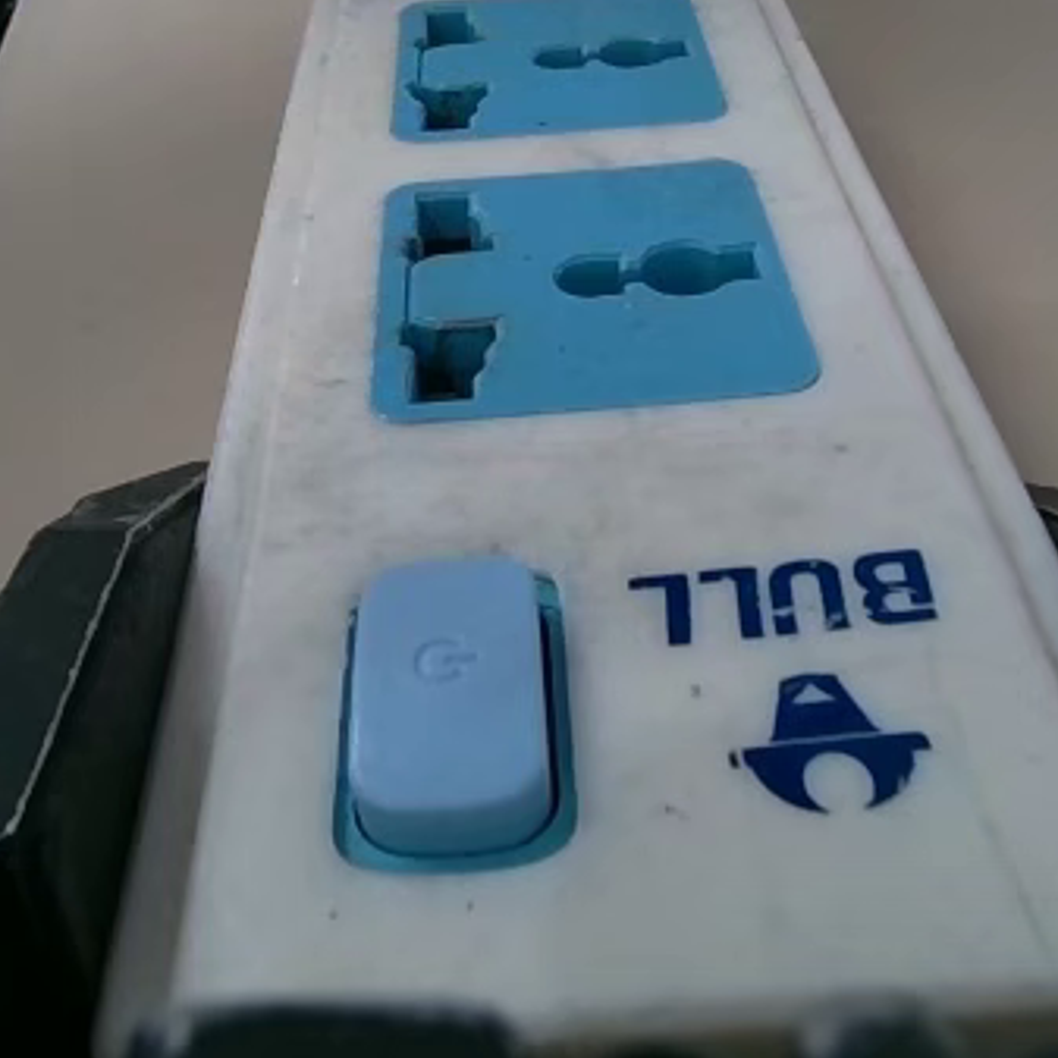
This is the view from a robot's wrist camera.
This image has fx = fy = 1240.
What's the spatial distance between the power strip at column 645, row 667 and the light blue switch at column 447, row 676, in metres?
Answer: Roughly 0.011m.
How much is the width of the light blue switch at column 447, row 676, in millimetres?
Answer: Roughly 11mm.
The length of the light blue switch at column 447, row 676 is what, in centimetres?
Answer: Roughly 1.6cm.
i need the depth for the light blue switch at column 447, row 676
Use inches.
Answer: Roughly 2.6in.
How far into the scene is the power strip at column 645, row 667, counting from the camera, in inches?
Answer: Roughly 2.7in.
